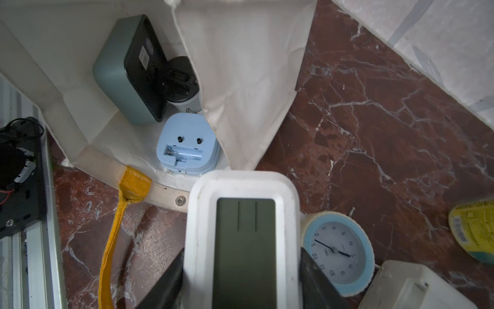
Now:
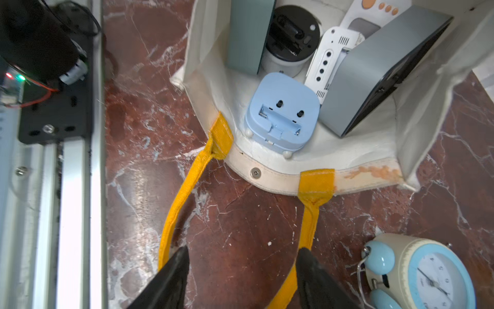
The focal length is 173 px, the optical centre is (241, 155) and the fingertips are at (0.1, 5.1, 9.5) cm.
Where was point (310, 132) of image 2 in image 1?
[210, 153]
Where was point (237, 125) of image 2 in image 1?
[157, 166]
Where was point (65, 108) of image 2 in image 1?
[22, 201]
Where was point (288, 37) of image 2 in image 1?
[179, 83]
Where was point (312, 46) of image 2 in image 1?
[197, 83]
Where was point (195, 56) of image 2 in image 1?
[80, 138]
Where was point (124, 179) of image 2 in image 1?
[75, 242]
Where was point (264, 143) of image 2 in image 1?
[182, 173]
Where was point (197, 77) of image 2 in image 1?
[89, 151]
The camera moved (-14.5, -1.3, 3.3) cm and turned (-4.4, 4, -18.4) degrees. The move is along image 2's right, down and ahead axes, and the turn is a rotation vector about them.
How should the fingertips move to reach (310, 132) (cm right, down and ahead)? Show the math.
In image 1: (210, 153)
Lens distortion: small
With the camera's turn undone = (210, 153) rotated by (4.4, -4, 18.4) degrees = (202, 128)
Parallax in x = 202 - 310 = -108 px
Pixels from centre = 202 - 241 = -39 px
Depth = (focal length * move right - pixels from centre * move ahead) / parallax = (173 * (-14.5) - (-39) * 3.3) / (-108) = (-2508.5 - (-128.7)) / (-108) = -2379.8 / (-108) = 22.0 cm
Right of the camera ~ 8.8 cm
Down from the camera ~ -2.7 cm
From the fingertips = (right, down, depth) - fingertips = (8.8, -2.7, 22.0) - (0.1, 5.1, 9.5) = (8.7, -7.8, 12.5) cm
Between the fingers? no
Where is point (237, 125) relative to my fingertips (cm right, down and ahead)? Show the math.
In image 1: (157, 166)
Lens distortion: small
With the camera's turn undone = (157, 166) rotated by (4.4, -4, 18.4) degrees = (144, 123)
Parallax in x = 144 - 237 = -93 px
Pixels from centre = 144 - 241 = -97 px
Depth = (focal length * move right - pixels from centre * move ahead) / parallax = (173 * (-14.5) - (-97) * 3.3) / (-93) = (-2508.5 - (-320.1)) / (-93) = -2188.4 / (-93) = 23.5 cm
Right of the camera ~ -0.5 cm
Down from the camera ~ -3.8 cm
From the fingertips = (right, down, depth) - fingertips = (-0.5, -3.8, 23.5) - (0.1, 5.1, 9.5) = (-0.6, -8.9, 14.0) cm
Between the fingers? no
